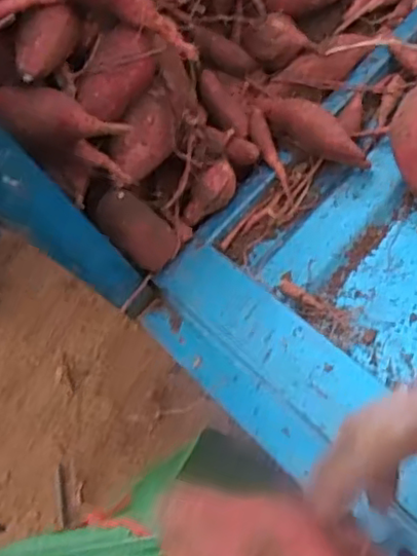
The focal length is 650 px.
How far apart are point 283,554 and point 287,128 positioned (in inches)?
17.46

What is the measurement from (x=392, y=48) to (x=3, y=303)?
3.212 feet

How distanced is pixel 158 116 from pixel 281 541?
1.273 ft

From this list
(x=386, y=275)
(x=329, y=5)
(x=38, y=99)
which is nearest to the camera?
(x=38, y=99)

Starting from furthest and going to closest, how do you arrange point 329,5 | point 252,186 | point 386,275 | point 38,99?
point 329,5, point 252,186, point 386,275, point 38,99

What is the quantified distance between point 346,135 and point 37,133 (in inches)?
11.72

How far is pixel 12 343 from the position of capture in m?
1.348

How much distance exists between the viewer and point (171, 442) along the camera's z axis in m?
1.285

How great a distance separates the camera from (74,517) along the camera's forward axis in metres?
1.234

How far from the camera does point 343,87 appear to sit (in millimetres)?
695

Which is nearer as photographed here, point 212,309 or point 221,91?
point 212,309

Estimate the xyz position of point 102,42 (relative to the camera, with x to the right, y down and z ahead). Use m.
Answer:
(-0.095, -0.211, 0.571)

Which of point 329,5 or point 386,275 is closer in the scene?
point 386,275

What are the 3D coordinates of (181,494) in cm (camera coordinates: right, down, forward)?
(-1.7, 13.8, 43.1)

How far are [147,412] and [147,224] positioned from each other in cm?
73.6

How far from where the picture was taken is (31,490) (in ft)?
4.160

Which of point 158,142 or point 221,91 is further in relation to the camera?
point 221,91

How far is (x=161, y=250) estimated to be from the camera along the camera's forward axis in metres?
0.644

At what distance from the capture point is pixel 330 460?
1.165ft

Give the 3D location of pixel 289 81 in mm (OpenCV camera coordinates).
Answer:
(89, -218, 697)

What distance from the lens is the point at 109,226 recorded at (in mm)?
618

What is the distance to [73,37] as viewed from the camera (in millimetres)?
562

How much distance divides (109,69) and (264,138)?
0.188 meters
